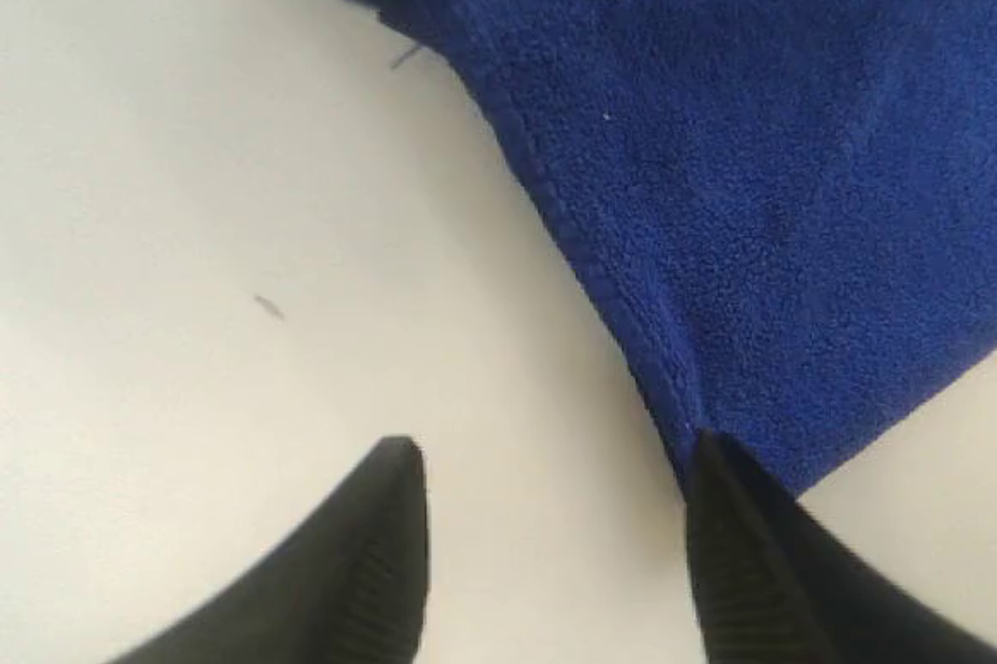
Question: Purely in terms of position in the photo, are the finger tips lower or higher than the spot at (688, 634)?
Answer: Higher.

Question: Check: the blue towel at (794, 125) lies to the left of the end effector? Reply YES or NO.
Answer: NO.

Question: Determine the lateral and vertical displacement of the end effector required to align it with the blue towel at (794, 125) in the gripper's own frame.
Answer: 5.5 cm to the right; 3.6 cm up.

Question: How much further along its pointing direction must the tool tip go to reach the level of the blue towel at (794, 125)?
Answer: 9.0 cm.

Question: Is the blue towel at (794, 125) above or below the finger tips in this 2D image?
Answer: Above.

